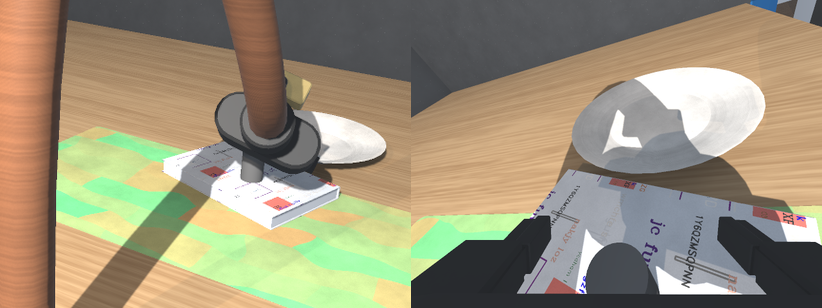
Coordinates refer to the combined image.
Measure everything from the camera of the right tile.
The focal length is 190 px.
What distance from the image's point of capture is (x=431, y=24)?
0.735 meters

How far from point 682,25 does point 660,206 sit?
2.158 feet

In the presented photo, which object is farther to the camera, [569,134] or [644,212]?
[569,134]

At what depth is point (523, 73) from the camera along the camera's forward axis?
0.779 metres

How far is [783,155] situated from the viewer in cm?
17.2

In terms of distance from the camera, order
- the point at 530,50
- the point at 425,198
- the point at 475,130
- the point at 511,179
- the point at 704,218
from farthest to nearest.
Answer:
the point at 530,50 → the point at 475,130 → the point at 425,198 → the point at 511,179 → the point at 704,218

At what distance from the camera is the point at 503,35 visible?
0.731 m

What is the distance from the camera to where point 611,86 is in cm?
40.5

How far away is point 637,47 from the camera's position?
1.886ft

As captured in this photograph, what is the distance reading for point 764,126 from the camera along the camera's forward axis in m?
0.203

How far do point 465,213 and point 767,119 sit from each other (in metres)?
0.369

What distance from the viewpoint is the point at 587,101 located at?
38.5 cm

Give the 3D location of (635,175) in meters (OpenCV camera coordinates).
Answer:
(0.020, 0.023, 0.205)

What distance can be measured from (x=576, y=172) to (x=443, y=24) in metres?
0.947

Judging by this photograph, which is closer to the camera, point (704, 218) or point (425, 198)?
point (704, 218)

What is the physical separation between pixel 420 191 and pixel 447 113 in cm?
45.9

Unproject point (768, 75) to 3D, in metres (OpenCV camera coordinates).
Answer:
(0.212, -0.110, 0.271)
